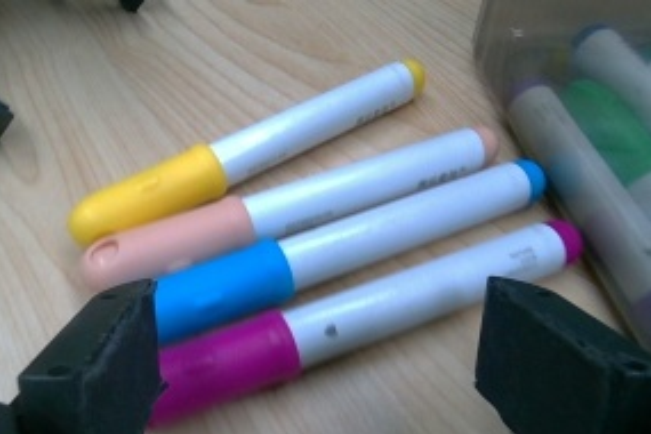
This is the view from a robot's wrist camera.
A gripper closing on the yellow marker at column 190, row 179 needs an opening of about 0.014 metres.
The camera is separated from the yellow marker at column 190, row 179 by 0.145 metres.
